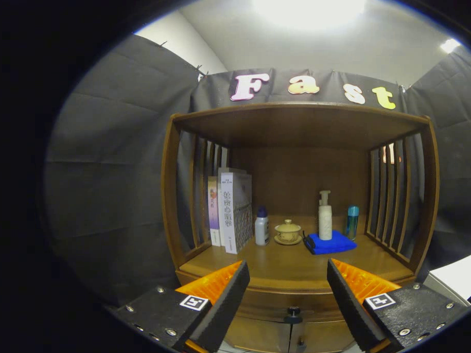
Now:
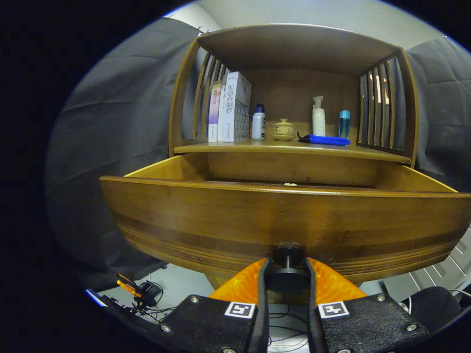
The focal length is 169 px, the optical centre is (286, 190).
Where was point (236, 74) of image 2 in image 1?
[230, 176]
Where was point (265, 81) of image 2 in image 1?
[266, 163]
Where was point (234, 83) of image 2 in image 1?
[230, 189]
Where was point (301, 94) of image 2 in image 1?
[306, 179]
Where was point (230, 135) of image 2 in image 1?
[232, 247]
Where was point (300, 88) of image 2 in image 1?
[304, 172]
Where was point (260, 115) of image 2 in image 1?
[263, 220]
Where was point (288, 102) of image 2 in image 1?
[291, 190]
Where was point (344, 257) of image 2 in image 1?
out of view
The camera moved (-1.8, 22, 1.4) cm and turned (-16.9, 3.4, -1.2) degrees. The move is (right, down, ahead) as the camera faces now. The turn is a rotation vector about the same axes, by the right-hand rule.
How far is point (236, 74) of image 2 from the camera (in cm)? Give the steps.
Match in image 1: (230, 176)
Lens distortion: too large to triangulate
Depth by eye ~ 35.1 cm
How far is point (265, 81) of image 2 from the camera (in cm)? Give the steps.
Match in image 1: (266, 163)
Lens distortion: too large to triangulate
Depth by eye ~ 53.2 cm
